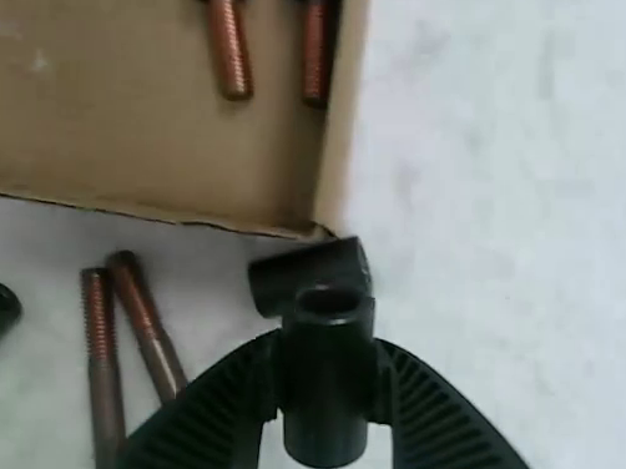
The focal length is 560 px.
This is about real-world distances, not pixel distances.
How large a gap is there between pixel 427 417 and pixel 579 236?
0.095 meters

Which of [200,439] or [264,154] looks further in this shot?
[264,154]

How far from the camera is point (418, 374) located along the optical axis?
4.22 inches

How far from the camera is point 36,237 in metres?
0.191

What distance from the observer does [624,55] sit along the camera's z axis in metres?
0.162

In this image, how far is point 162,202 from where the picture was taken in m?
0.178

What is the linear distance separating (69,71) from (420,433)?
0.156 metres

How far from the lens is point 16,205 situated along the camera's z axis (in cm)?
19.2

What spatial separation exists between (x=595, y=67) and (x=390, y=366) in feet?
0.373

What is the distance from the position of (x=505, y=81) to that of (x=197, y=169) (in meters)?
0.097

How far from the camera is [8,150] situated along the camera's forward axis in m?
0.187

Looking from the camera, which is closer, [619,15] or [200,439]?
[200,439]

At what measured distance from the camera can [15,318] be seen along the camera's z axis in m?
0.186

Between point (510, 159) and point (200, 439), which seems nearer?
point (200, 439)

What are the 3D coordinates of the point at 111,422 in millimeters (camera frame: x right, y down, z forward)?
(-61, 57, 174)

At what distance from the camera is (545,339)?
16.4 cm

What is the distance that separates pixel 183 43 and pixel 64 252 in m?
0.077

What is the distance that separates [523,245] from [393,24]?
7.8 cm

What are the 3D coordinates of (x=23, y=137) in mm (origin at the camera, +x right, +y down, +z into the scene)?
(-91, -30, 186)

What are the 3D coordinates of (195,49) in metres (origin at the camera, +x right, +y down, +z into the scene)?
(-0.036, -0.057, 0.179)

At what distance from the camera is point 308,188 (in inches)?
6.78
